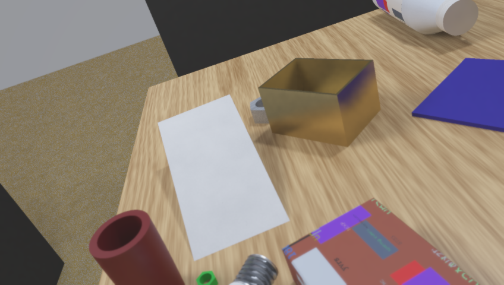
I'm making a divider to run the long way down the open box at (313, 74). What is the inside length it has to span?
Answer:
about 7cm
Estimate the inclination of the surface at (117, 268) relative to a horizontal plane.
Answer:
about 89 degrees
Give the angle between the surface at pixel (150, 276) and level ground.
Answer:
about 88 degrees
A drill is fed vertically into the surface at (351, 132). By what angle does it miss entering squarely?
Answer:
about 90 degrees
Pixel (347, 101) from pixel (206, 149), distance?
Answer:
about 10cm
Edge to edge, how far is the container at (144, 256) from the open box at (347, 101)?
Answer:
about 13cm
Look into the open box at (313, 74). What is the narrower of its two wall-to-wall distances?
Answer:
about 5cm
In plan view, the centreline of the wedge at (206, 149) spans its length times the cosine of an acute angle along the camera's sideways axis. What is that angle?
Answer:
about 75 degrees
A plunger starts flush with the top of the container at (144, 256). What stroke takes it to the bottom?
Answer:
about 5cm
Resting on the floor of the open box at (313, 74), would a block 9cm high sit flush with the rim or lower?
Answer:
no
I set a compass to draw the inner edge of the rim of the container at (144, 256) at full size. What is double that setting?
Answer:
about 2cm
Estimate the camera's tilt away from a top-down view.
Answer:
about 59 degrees
